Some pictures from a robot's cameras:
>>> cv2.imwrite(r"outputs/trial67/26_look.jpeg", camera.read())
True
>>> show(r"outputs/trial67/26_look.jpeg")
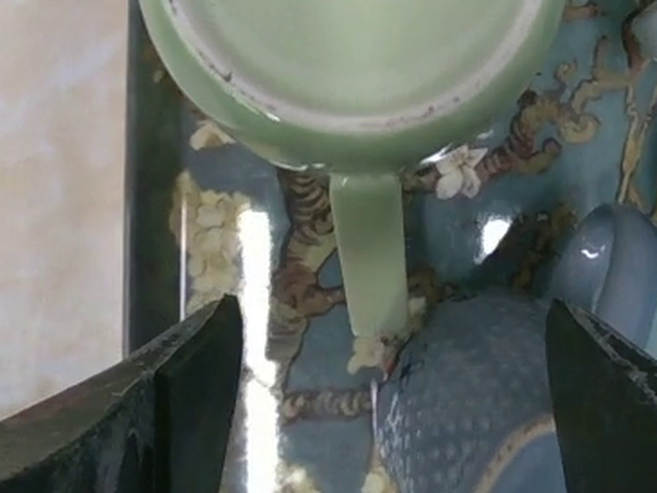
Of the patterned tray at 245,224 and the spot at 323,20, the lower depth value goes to the spot at 323,20.
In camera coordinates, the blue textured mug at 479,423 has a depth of 160 mm.
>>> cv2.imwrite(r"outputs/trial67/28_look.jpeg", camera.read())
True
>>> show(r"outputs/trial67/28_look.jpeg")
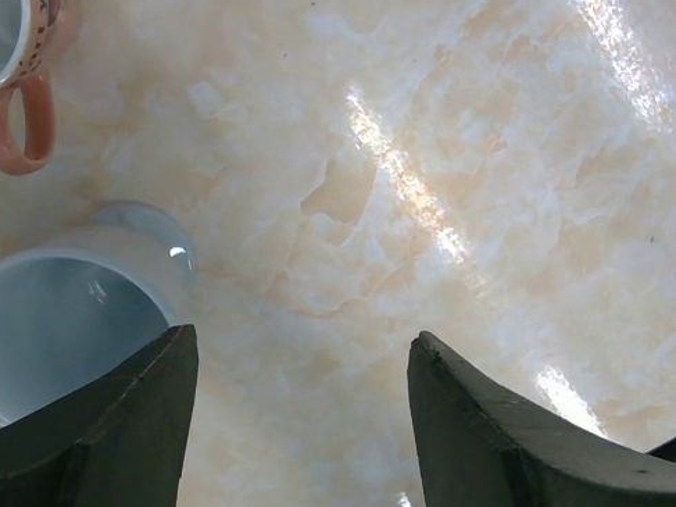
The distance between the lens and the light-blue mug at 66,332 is 268 mm.
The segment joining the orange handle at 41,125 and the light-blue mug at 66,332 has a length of 93 mm.
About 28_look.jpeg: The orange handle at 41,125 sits 243 mm from the camera.
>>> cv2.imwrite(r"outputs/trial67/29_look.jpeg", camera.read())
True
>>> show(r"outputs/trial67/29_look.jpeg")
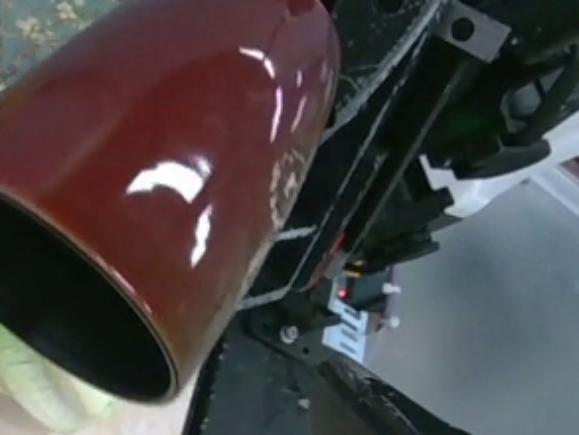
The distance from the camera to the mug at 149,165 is 148 mm.
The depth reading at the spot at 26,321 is 172 mm.
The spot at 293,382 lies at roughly 650 mm from the camera.
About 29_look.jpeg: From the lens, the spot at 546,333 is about 895 mm away.
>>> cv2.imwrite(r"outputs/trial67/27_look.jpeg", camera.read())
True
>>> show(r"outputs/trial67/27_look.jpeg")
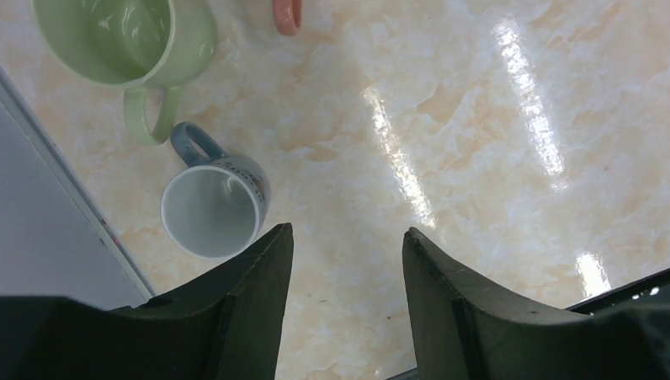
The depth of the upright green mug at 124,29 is 303 mm.
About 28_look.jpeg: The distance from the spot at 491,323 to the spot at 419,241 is 64 mm.
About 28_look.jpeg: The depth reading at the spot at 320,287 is 317 mm.
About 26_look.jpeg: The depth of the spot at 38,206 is 235 mm.
